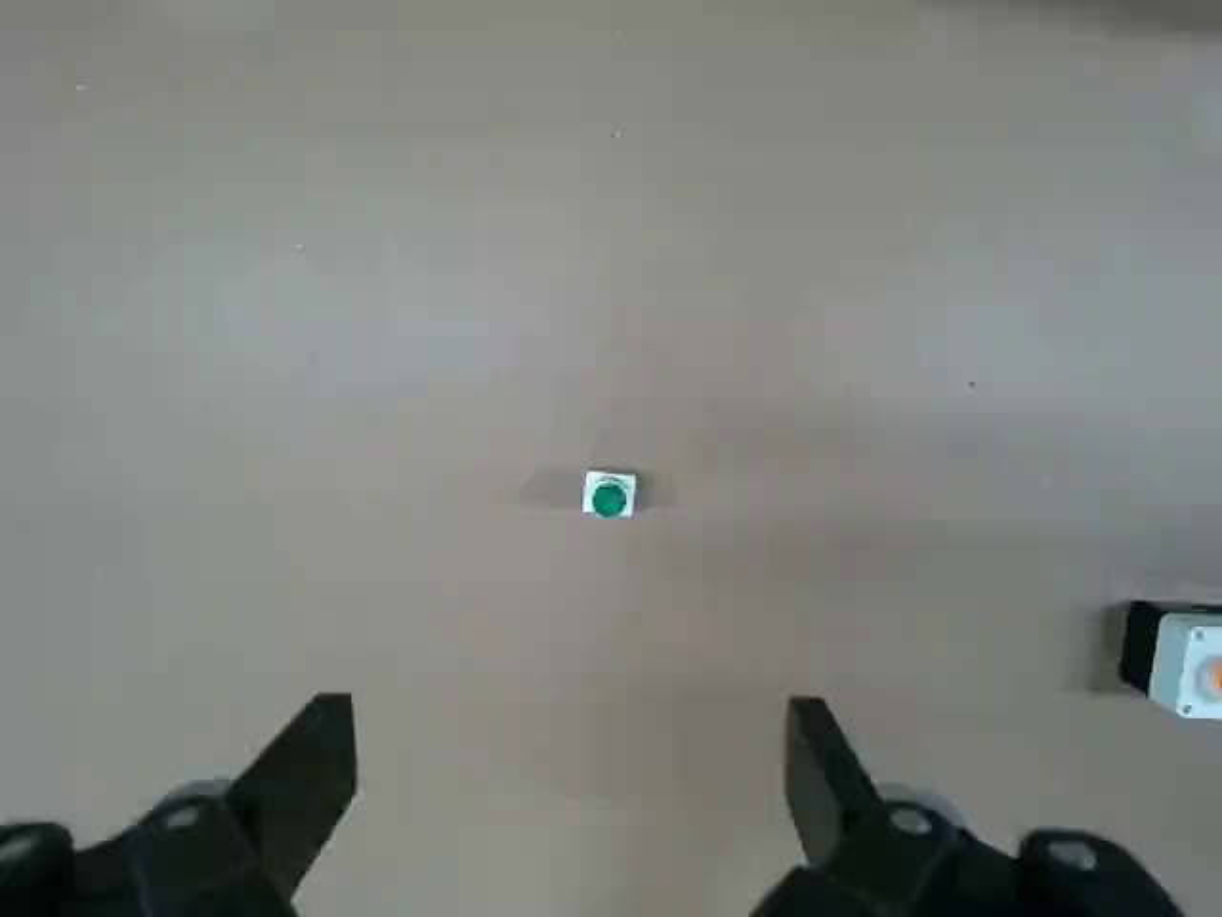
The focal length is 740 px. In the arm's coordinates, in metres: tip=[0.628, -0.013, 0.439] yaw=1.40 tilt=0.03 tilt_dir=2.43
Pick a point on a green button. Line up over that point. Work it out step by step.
Green button: at (608, 497)
Going straight down, the gripper lands at: (602, 487)
Offset right in the image ≈ 0.003 m
Offset up in the image ≈ -0.007 m
Image right, in the arm's axes = (cos(yaw), sin(yaw)) = (cos(1.40), sin(1.40)) = (0.170, 0.985)
Image up, in the arm's axes = (-sin(yaw), cos(yaw)) = (-0.985, 0.170)
Move = offset right × image right + offset up × image up = 0.003 × (0.170, 0.985) + (-0.007) × (-0.985, 0.170) = (0.007, 0.002) m
New position = tip + move = (0.628, -0.013) + (0.007, 0.002) = (0.635, -0.011) m
Length of the move = √(0.007² + 0.002²) = 0.007 m
Lined up before moving (within 0.02 m)? 0.007 < 0.02, so yes
